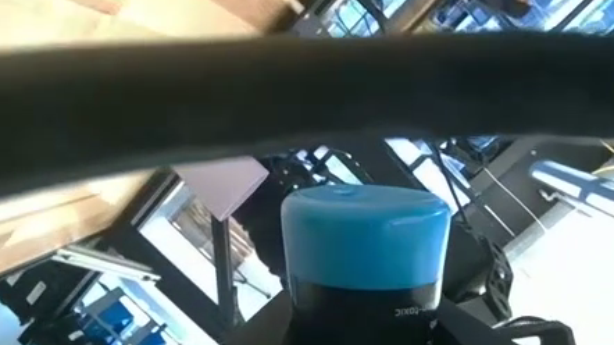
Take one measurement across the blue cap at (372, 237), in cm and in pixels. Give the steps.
Physical size ~ 3.0 cm
Opposite edges: (284, 237), (446, 237)
Apparent size = 446 - 284 = 162 px
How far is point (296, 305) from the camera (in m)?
0.086
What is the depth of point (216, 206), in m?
0.474
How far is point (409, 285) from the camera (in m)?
0.079
